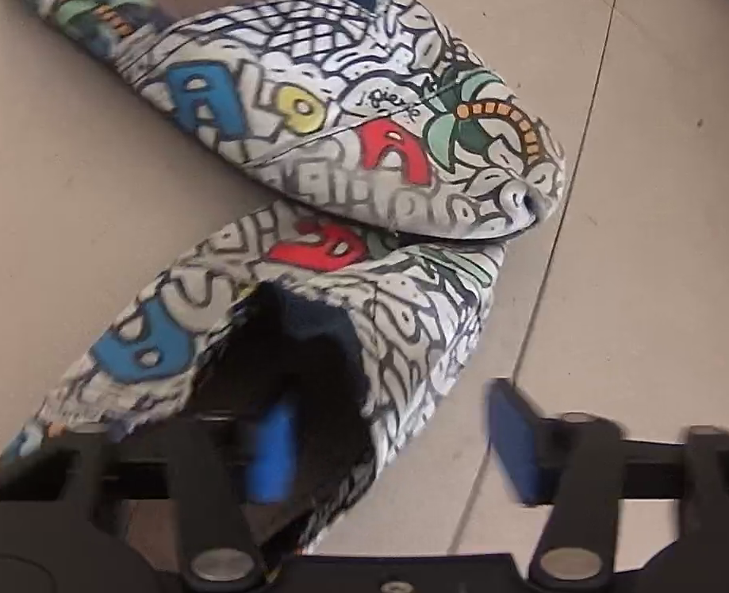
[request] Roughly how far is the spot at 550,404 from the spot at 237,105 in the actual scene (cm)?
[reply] approximately 16 centimetres
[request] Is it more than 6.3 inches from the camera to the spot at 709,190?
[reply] yep
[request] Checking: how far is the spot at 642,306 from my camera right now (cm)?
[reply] approximately 27 centimetres
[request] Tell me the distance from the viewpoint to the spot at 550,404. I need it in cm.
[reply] approximately 23 centimetres
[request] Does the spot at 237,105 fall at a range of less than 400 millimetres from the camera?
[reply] yep
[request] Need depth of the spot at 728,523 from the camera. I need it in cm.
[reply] approximately 6 centimetres
